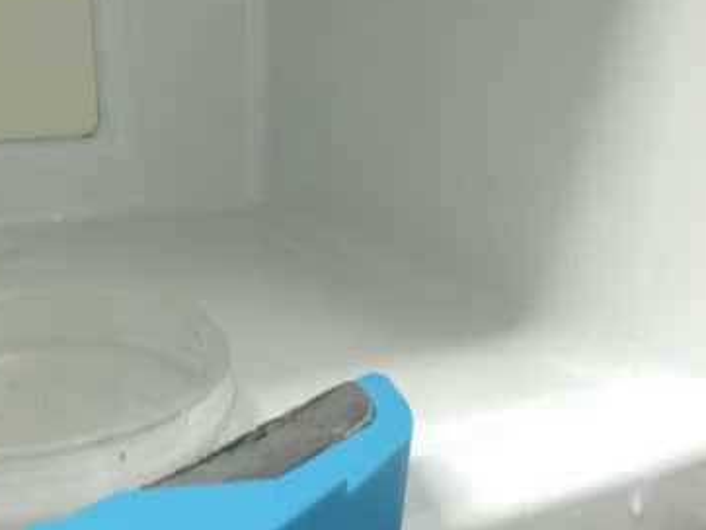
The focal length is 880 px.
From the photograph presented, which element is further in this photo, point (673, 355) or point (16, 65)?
point (16, 65)

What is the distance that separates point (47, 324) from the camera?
0.828 feet

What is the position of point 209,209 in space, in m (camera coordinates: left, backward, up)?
(0.069, -0.422, 0.027)

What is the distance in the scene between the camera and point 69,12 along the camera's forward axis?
1.195ft

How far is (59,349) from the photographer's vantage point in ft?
0.803

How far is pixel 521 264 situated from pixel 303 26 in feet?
0.535

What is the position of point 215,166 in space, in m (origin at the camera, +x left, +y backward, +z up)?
(0.066, -0.418, 0.047)

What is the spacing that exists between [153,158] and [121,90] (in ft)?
0.112

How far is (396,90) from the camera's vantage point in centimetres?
33.8

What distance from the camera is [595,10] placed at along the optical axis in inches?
9.87

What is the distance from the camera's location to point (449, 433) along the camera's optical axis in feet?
0.715

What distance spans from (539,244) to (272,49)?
0.614 ft

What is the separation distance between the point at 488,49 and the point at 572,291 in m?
0.083

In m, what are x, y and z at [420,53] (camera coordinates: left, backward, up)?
(-0.024, -0.322, 0.076)

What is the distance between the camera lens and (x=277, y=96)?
41.2 centimetres

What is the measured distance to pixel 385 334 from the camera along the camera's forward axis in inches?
11.00

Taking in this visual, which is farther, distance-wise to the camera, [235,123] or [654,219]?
[235,123]

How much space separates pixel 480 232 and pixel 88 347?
0.447ft

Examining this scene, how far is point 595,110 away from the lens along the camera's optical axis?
25.5cm

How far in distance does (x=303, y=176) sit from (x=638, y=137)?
189 mm
